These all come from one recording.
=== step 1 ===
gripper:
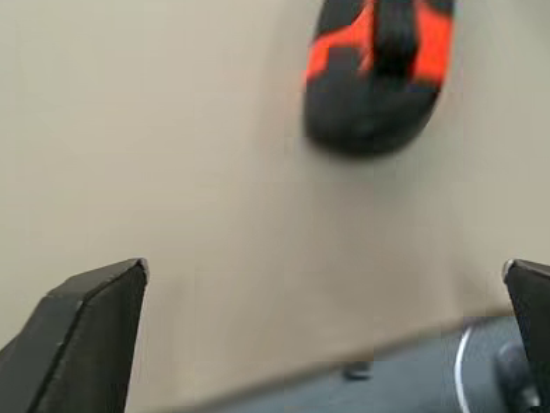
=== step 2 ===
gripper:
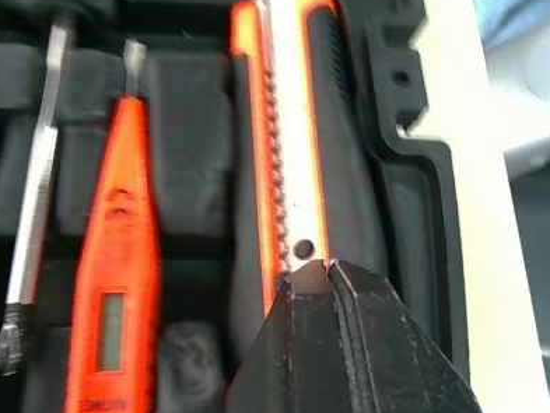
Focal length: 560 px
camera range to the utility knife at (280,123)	14.1 centimeters
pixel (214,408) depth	11.3 centimeters
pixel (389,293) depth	7.9 centimeters
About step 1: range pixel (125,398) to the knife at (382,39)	10.7 centimeters
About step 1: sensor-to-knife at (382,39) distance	14.6 centimeters
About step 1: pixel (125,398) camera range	8.8 centimeters
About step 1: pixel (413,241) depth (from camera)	14.4 centimeters
